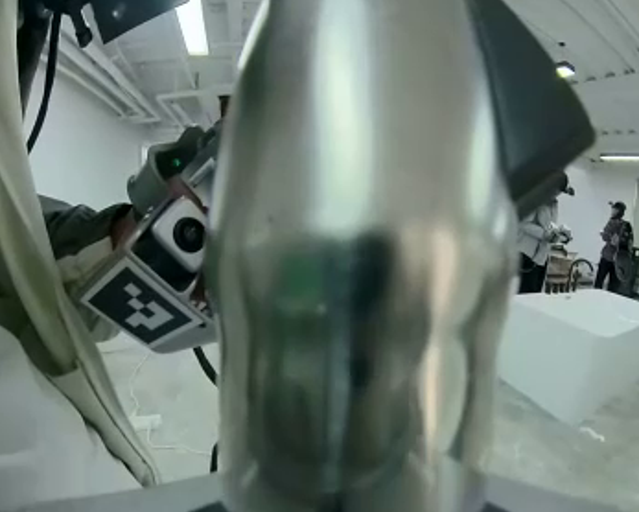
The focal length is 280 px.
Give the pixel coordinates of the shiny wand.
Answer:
[360, 212]

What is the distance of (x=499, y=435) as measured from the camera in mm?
986

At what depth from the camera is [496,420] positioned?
109.0 cm

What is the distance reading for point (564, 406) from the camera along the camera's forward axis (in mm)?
992

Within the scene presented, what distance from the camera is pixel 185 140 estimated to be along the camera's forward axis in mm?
176

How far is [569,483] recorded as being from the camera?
61.4 centimetres

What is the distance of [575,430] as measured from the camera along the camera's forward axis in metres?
0.894

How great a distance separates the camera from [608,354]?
0.919m
